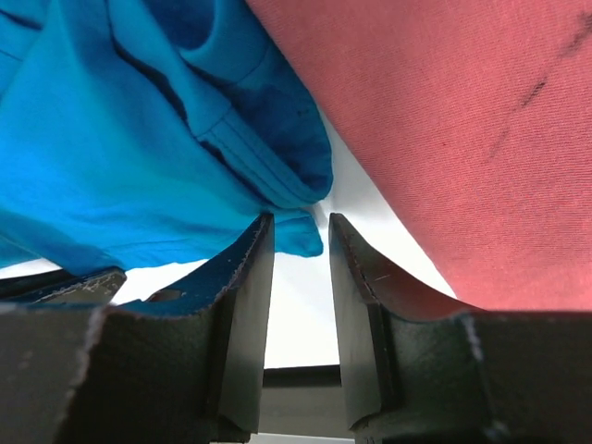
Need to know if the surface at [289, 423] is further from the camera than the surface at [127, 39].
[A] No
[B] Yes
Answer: [B]
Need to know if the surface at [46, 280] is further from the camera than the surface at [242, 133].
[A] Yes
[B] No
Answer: [A]
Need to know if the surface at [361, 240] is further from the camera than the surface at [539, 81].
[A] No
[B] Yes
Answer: [B]
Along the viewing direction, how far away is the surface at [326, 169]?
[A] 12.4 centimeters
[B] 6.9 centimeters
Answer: [A]
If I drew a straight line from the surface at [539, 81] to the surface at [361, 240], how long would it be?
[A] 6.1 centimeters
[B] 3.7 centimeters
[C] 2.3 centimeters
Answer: [A]
